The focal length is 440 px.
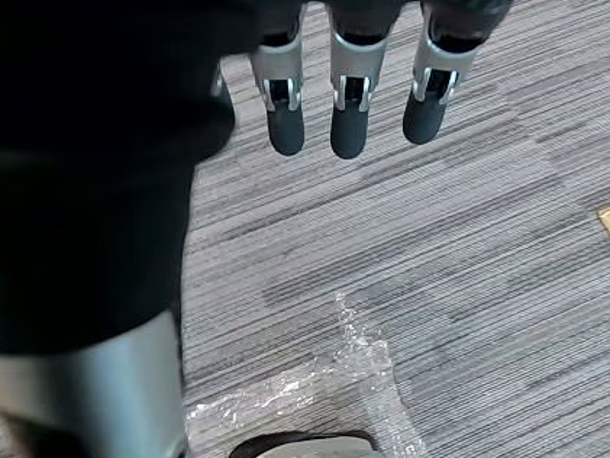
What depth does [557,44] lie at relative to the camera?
874mm

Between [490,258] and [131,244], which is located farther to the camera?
[490,258]

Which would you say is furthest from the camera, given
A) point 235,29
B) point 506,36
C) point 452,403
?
point 506,36

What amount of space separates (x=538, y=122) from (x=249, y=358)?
0.67m

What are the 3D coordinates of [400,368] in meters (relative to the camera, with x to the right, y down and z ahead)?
(0.148, 0.217, 0.660)

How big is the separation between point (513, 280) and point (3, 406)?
73.6 cm

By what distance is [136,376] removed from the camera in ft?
0.28

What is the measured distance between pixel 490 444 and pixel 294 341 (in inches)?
12.86

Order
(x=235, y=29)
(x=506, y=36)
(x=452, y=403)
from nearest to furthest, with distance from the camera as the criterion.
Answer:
(x=235, y=29)
(x=452, y=403)
(x=506, y=36)

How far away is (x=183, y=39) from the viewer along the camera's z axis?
65mm

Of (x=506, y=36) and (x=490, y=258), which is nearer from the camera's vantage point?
(x=490, y=258)

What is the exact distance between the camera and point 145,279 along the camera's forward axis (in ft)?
0.26

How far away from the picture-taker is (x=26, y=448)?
8.7 centimetres

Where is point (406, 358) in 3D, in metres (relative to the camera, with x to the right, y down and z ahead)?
(0.159, 0.203, 0.665)

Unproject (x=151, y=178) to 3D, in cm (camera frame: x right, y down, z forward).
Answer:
(-2.5, -0.8, 7.2)

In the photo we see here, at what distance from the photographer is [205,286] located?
73.5 cm

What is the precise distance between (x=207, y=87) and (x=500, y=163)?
2.647ft

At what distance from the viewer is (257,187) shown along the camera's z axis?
80.2 centimetres

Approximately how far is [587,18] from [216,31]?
3.562ft

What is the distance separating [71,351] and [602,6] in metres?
1.15

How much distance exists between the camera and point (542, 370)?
642 mm

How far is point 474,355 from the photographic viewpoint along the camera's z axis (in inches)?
25.95

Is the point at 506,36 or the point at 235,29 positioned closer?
the point at 235,29
